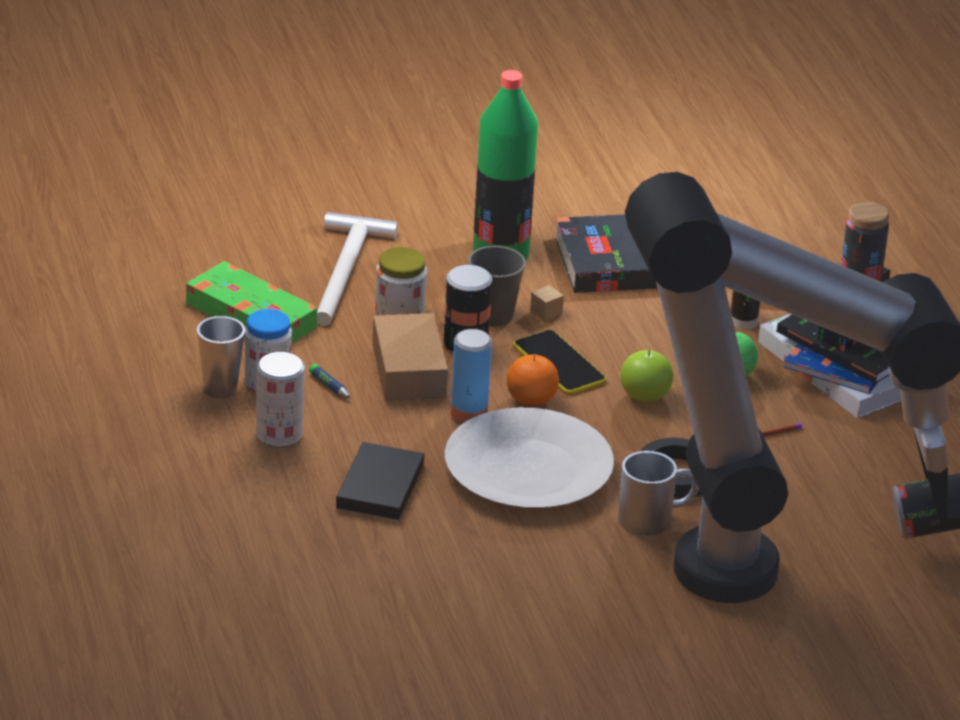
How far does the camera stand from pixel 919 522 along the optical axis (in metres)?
4.591

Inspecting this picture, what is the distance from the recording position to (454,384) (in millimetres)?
4830

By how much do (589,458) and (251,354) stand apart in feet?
1.659

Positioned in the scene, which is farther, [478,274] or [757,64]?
[757,64]

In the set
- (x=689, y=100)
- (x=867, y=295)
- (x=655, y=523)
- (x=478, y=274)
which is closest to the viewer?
(x=867, y=295)

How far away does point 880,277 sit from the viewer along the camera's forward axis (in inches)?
193.96

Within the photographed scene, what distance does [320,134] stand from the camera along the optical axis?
5.504 meters

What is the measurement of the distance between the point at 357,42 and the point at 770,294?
5.324 feet

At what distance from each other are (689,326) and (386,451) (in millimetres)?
622

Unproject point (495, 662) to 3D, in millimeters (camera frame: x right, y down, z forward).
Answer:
(20, 392, 4423)

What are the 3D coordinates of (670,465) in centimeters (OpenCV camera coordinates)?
(26.0, 14.4, 466.0)

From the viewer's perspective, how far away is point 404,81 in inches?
222.80

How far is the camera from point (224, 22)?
5795 millimetres

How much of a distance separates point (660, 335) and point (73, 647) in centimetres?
111.1

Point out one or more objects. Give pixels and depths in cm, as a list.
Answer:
- block (546,303): 506.8 cm
- box (409,357): 490.0 cm

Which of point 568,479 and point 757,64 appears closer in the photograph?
point 568,479

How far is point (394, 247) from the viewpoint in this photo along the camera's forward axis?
5.051 m

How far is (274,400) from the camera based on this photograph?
4741 millimetres
